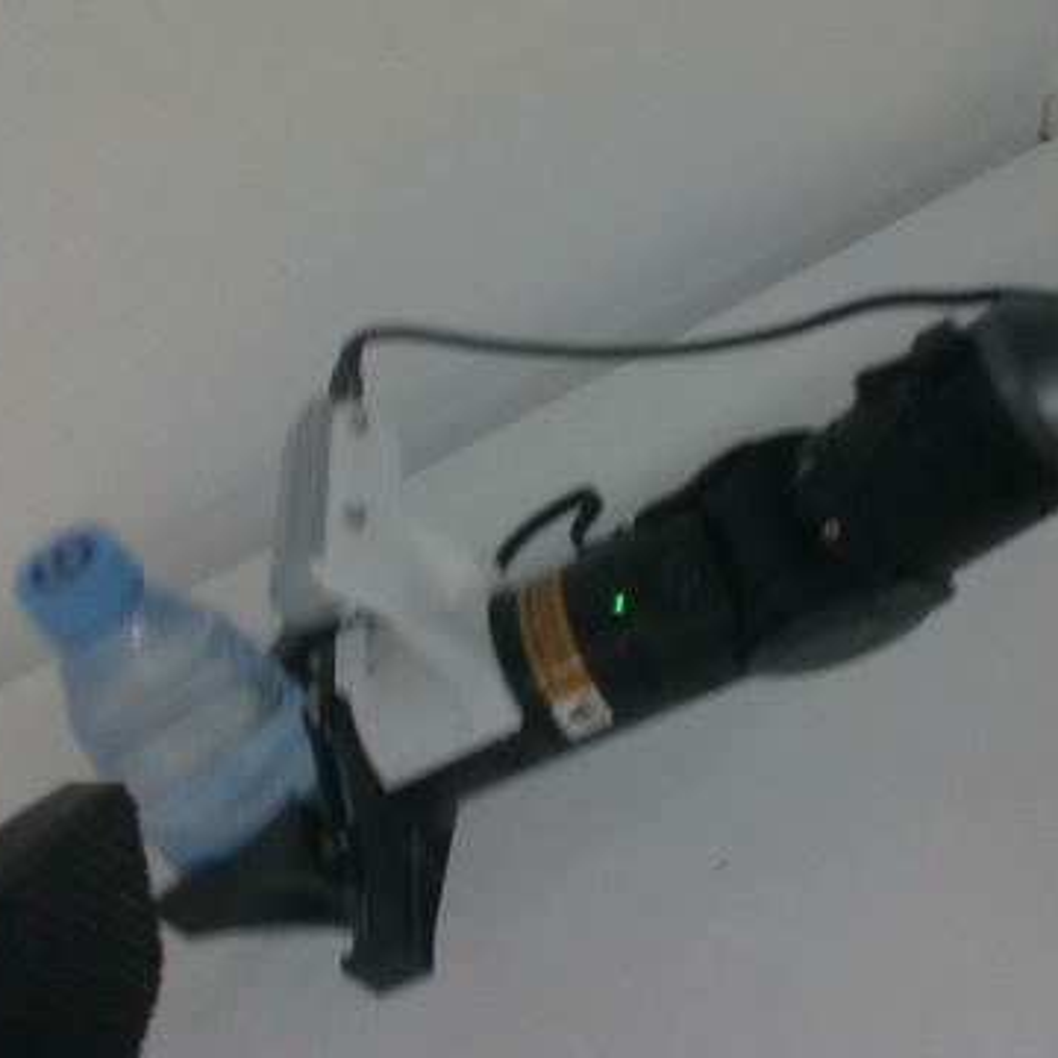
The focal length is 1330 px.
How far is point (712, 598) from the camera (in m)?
0.375
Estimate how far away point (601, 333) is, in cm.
82.4
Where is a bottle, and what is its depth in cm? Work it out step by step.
Position in the image: (177, 706)
Edges: (64, 533), (267, 828)
Size in the image = sqrt((267 - 64)^2 + (828 - 533)^2) = 358 px
Physical size ≈ 10.3 cm
Depth = focal length * physical size / size in the image = 1330 * 10.3 / 358 = 38.3 cm
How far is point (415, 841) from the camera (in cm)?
41.9
